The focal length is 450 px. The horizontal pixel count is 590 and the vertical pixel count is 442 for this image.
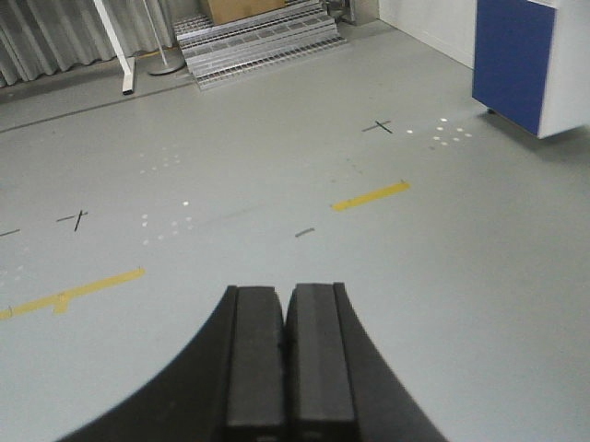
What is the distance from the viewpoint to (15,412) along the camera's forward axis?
114.3 cm

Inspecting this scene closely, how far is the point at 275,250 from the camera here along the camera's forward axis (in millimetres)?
1452

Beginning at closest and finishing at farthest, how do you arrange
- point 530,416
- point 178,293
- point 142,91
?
1. point 530,416
2. point 178,293
3. point 142,91

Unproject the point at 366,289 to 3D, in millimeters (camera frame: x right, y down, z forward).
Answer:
(227, 248, 1261)

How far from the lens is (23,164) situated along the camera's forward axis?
2.286 meters

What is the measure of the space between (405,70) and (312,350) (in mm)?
2440

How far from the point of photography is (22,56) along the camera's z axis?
3.185 metres

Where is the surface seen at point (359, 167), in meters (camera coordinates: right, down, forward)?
(0.287, -0.128, 1.743)

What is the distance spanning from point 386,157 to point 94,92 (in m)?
2.074

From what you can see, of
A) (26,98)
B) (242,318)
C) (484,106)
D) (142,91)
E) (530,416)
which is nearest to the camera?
(242,318)

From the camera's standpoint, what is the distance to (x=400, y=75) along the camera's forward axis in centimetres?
232.7

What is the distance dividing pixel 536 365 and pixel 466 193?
2.082ft

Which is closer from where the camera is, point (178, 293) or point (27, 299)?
point (178, 293)

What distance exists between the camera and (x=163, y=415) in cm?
9.0

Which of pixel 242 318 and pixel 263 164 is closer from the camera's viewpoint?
pixel 242 318

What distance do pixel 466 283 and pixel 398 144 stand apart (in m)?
0.756

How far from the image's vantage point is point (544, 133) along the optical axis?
59.97 inches

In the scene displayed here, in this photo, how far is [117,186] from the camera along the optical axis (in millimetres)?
1944

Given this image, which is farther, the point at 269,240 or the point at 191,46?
the point at 191,46

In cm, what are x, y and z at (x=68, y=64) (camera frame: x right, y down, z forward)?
(-155.9, -98.2, 331.4)

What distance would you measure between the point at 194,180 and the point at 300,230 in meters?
0.596

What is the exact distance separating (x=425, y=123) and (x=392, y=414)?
1.936 meters

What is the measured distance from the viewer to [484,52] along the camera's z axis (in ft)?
5.503
